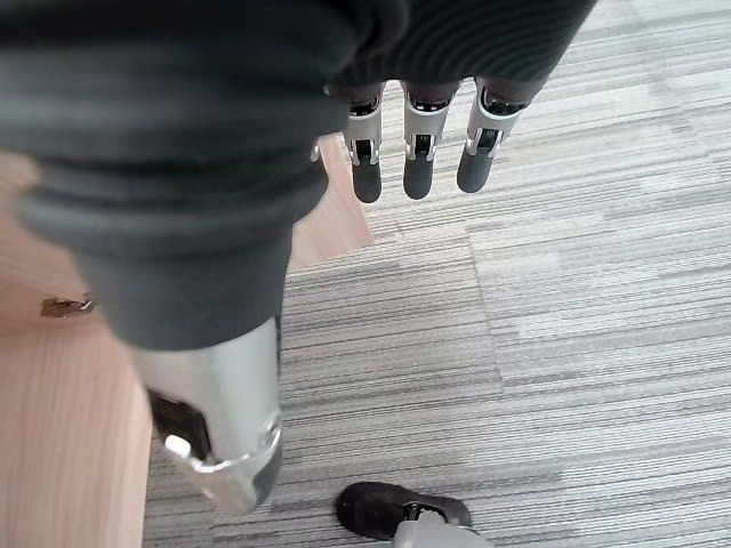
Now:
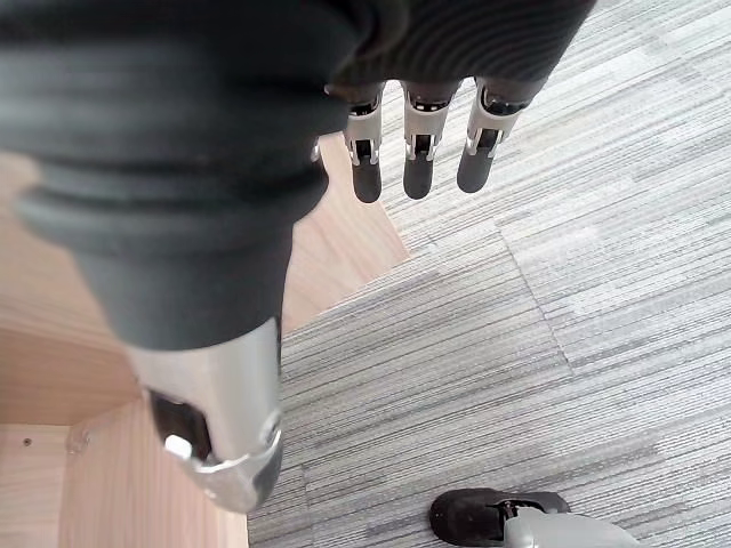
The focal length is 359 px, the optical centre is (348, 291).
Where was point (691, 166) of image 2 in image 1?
[660, 216]
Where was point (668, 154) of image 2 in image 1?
[642, 200]
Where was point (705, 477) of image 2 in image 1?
[597, 511]
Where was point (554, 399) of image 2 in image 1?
[480, 412]
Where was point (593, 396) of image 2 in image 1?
[516, 417]
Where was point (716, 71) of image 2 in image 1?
[708, 129]
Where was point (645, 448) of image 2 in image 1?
[551, 474]
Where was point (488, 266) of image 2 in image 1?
[449, 269]
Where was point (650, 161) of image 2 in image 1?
[624, 203]
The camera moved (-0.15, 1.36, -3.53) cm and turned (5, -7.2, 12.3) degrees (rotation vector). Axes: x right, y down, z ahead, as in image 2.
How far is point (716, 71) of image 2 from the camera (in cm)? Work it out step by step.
In image 1: (708, 129)
Lens distortion: too large to triangulate
Estimated depth ≈ 58.3 cm
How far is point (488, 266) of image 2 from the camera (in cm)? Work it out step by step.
In image 1: (449, 269)
Lens distortion: small
With the camera's turn undone = (449, 269) rotated by (-5, 7.2, -12.3) degrees = (495, 273)
Shift in x = 495 − 488 = 7 px, too small to triangulate
Estimated depth ≈ 57.4 cm
